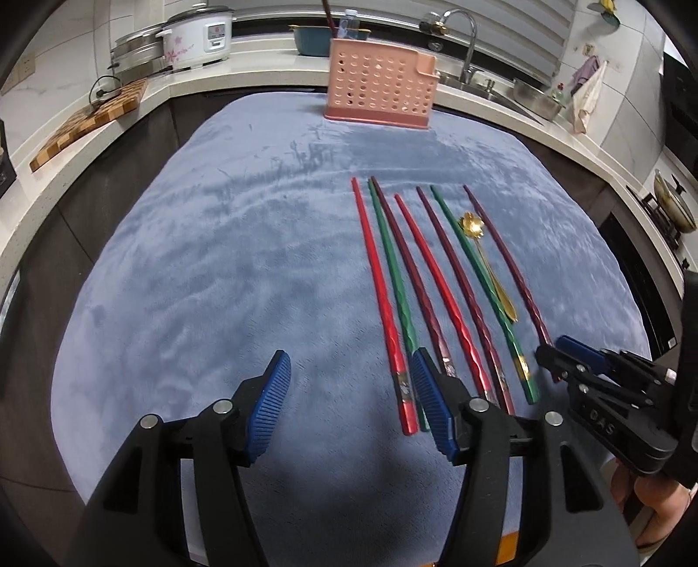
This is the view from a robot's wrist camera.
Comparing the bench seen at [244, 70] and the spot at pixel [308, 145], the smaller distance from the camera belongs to the spot at pixel [308, 145].
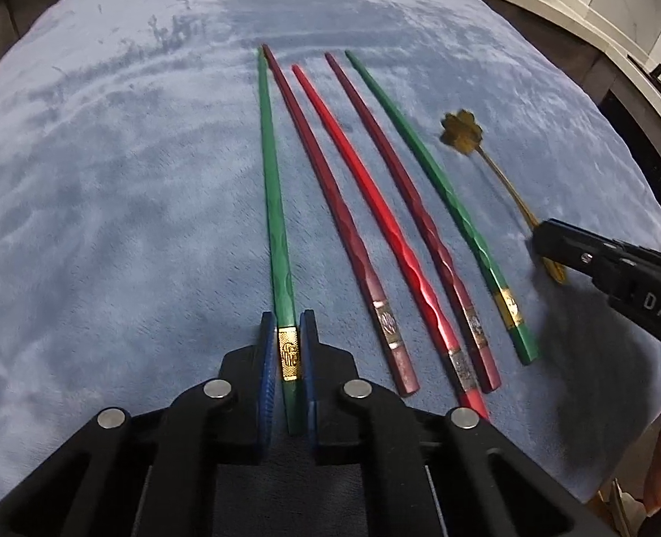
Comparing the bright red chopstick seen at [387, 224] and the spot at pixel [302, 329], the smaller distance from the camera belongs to the spot at pixel [302, 329].
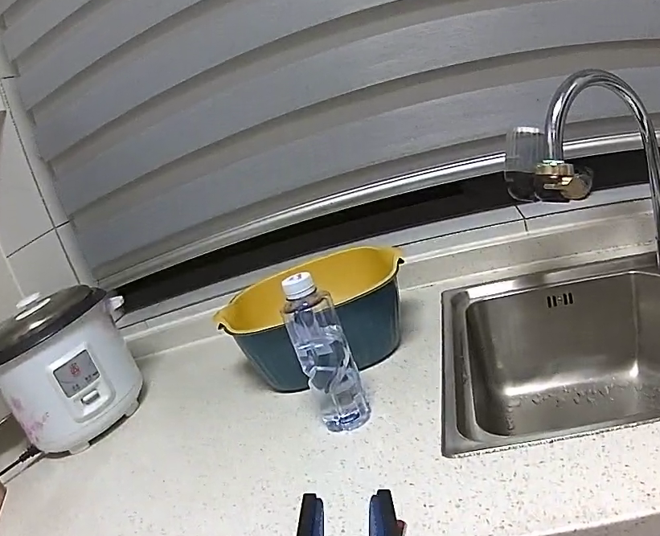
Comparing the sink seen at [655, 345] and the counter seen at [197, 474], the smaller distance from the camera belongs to the counter.
